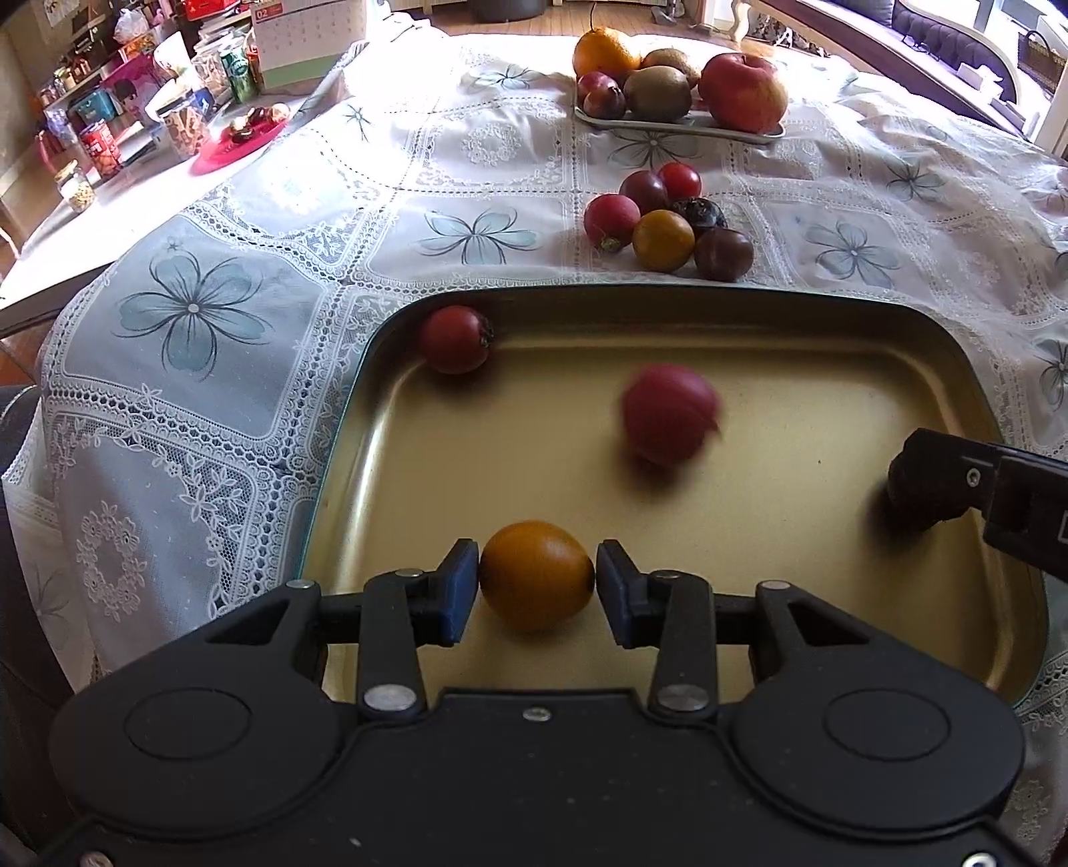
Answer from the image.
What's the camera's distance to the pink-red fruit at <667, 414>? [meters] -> 0.187m.
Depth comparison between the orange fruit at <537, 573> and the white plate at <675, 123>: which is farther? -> The white plate.
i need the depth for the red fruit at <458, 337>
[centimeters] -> 22.9cm.
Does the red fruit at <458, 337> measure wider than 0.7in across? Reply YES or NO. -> YES.
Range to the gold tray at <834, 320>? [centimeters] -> 22.7cm.
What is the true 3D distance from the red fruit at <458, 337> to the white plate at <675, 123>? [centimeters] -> 31.0cm.
